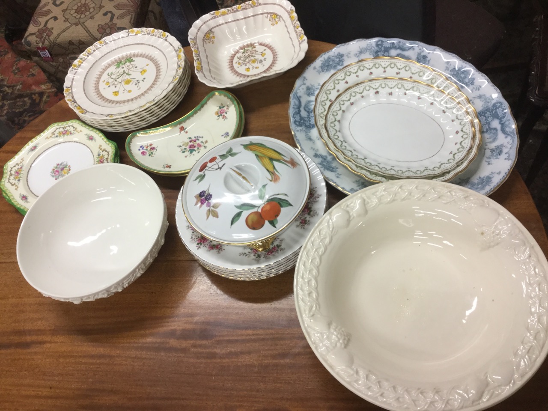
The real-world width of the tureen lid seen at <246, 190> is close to 21.4 centimetres.
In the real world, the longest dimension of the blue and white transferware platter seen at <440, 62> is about 43.2 centimetres.
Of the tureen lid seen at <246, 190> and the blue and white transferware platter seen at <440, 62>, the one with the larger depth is the blue and white transferware platter.
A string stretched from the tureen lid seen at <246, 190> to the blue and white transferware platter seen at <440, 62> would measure 48.1 centimetres.
